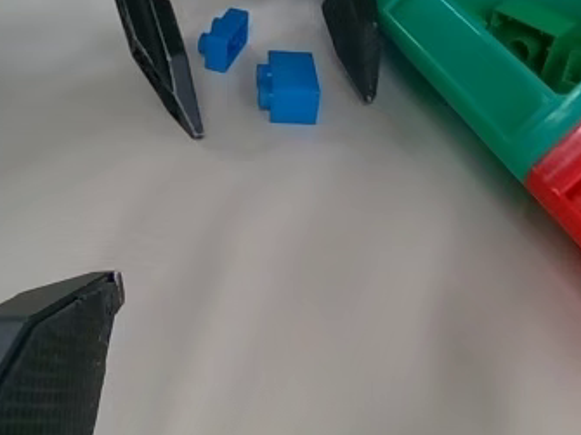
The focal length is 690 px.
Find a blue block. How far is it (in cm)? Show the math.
Position in the image: (288, 84)
Opposite edges: (257, 87), (319, 87)
Size in the image = 319 - 257 = 62 px
Real size ≈ 2.6 cm
Distance = focal length · real size / size in the image = 690 · 2.6 / 62 = 28.9 cm
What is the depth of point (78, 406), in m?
0.085
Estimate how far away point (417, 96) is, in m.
0.300
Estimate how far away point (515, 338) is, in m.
0.207
